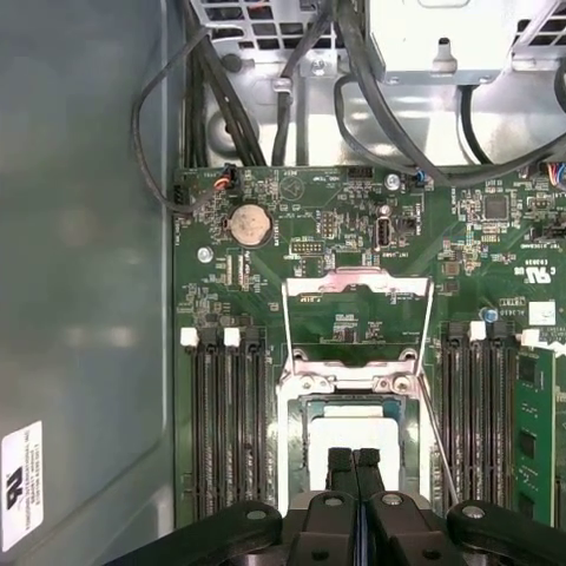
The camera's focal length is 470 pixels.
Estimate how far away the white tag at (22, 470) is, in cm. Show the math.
Physical size ~ 3.0 cm
Endpoints: (22, 429), (22, 538)
Apparent size = 538 - 429 = 109 px
Distance from the camera = focal length * physical size / apparent size = 470 * 3.0 / 109 = 12.9 cm
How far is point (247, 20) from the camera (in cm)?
21.6
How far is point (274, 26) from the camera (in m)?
0.22
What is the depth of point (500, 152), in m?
0.25
